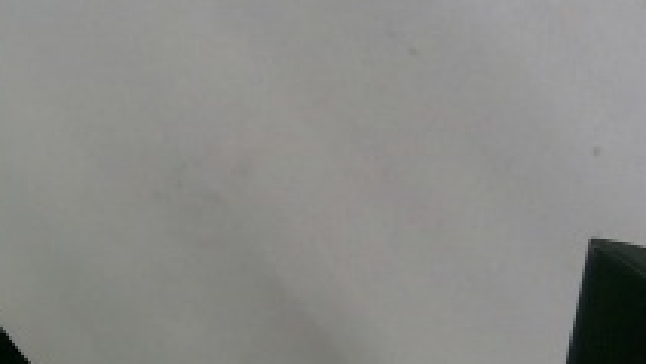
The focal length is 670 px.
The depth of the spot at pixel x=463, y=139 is 197 millimeters.
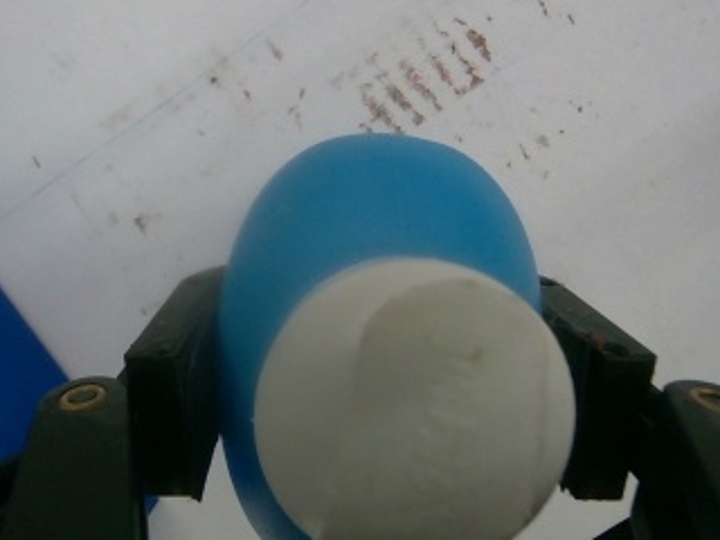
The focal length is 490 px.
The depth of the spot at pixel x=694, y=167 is 246 millimeters.
